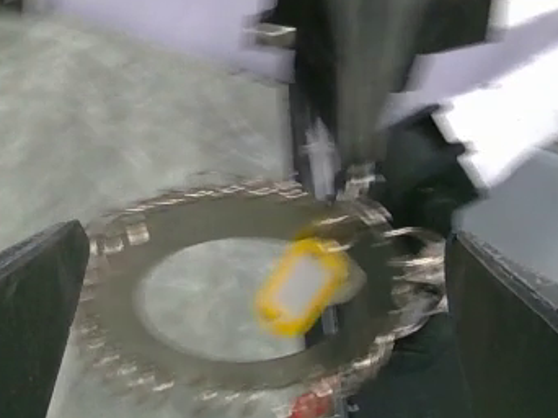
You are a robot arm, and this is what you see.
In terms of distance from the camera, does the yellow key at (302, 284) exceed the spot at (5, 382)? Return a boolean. true
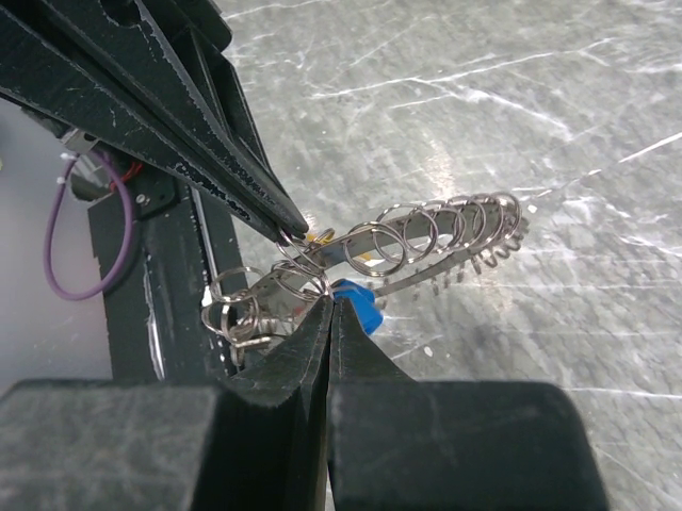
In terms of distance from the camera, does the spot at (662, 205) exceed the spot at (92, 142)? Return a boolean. true
